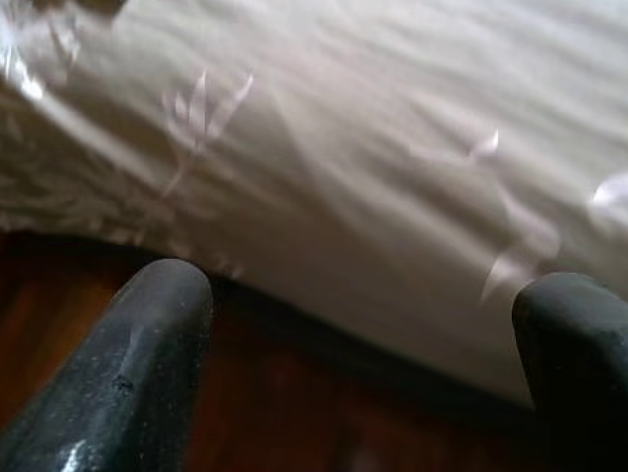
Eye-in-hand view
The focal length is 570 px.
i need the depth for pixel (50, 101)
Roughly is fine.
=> Depth: 32 centimeters.
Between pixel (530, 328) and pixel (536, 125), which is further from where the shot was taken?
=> Pixel (536, 125), by depth.
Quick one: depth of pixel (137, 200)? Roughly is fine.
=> Its depth is about 34 centimeters.
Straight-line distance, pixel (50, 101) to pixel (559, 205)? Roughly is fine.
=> Just about 28 centimeters.
